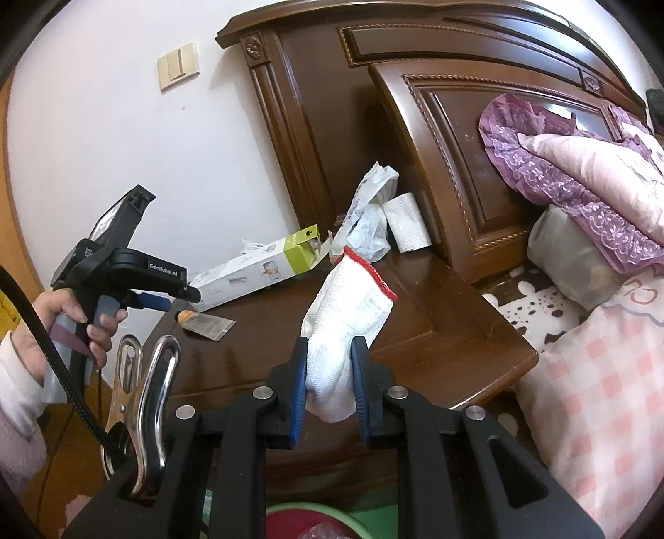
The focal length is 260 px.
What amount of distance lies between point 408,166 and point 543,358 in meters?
0.28

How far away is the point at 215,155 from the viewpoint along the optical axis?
401mm

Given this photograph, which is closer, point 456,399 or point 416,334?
point 456,399

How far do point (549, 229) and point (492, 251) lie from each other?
0.09 metres

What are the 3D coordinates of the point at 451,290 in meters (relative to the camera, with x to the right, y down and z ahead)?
(0.120, 0.012, 0.241)

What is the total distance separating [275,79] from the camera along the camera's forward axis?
1.041ft

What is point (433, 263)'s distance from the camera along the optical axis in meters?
0.29

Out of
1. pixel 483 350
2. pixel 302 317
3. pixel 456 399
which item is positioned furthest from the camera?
pixel 302 317

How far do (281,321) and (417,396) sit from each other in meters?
0.22

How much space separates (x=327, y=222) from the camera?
44.9cm

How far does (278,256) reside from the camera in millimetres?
317

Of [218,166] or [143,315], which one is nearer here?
[218,166]

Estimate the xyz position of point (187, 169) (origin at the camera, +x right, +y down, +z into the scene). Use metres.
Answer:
(-0.281, -0.211, 0.404)

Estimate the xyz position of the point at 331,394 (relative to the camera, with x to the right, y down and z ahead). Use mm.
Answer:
(-1, 53, 109)

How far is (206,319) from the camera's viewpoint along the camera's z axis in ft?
1.02

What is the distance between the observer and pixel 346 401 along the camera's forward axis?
115 millimetres

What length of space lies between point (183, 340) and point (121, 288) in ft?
0.46

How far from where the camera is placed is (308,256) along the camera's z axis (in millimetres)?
323

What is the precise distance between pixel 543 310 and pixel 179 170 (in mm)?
639

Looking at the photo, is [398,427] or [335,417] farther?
[335,417]

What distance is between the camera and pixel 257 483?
0.04m

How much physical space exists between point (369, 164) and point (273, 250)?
23.6 cm

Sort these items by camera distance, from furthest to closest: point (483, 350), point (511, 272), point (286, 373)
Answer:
point (511, 272)
point (483, 350)
point (286, 373)
